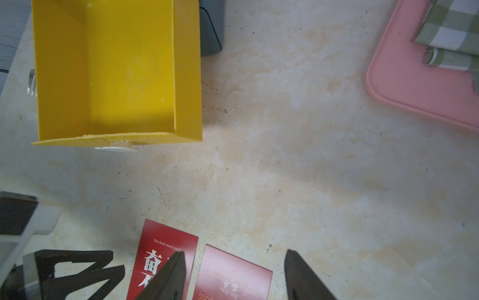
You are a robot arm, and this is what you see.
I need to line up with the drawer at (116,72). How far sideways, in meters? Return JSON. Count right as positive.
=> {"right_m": -0.165}
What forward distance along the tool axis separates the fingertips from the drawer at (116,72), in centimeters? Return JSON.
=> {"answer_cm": 19.0}
